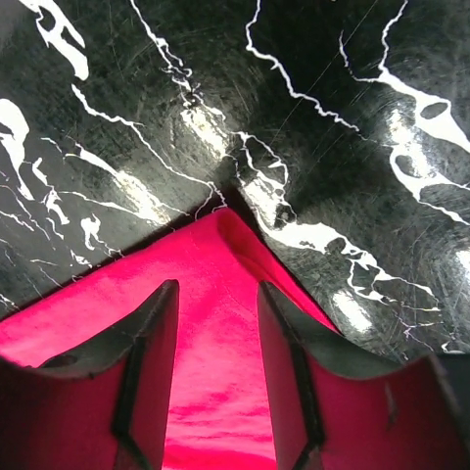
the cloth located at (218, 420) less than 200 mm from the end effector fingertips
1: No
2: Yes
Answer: 2
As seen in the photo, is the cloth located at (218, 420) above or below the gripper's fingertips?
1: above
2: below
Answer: 2
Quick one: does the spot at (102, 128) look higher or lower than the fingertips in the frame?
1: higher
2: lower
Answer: 1
